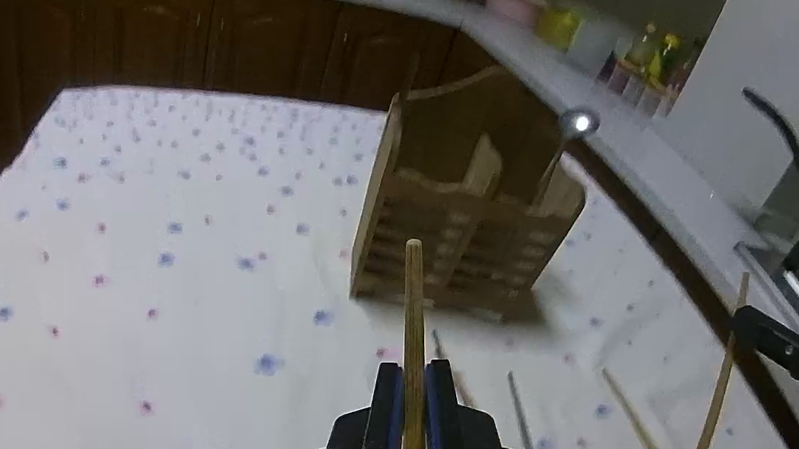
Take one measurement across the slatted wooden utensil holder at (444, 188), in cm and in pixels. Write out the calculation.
Physical size ≈ 18.6 cm
Edges: (458, 307), (488, 69)
Apparent size = √((488 - 458)² + (307 - 69)²) = 240 px
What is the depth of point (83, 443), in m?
0.196
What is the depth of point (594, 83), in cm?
111.4
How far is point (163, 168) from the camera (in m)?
0.394
